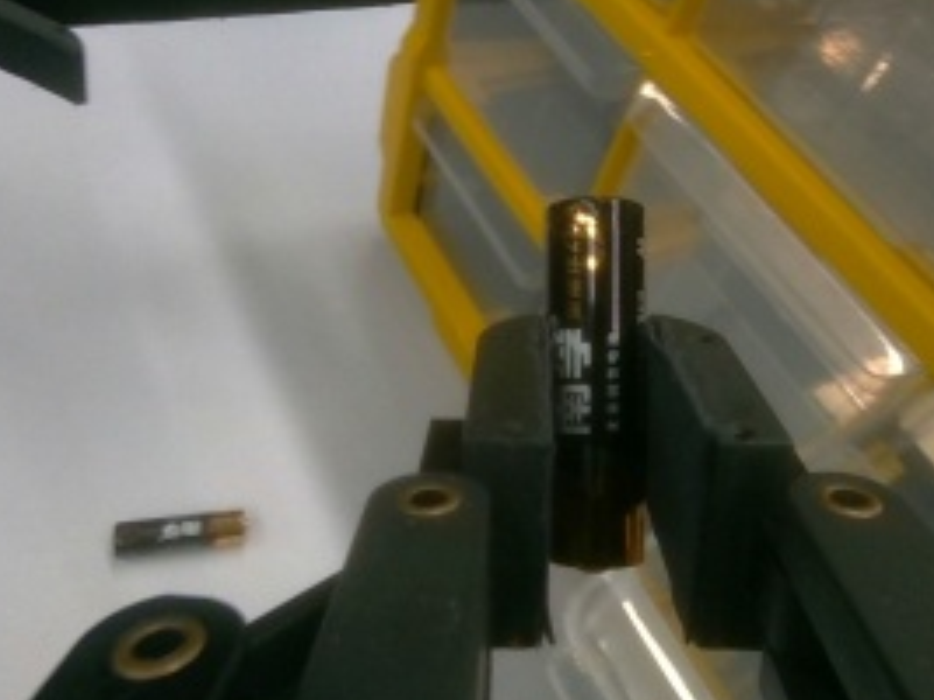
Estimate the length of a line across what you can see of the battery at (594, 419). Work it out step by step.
True span ≈ 4.8 cm
Opposite edges: (594, 197), (594, 568)
Apparent span = 568 - 197 = 371 px
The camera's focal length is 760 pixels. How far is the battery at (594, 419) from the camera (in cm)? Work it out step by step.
Depth = focal length * true span / apparent span = 760 * 4.8 / 371 = 9.8 cm
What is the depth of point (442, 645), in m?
0.052
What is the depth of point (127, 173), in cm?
41.7
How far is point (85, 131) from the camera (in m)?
0.427
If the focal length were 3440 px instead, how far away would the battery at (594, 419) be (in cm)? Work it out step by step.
Depth = focal length * true span / apparent span = 3440 * 4.8 / 371 = 44.5 cm
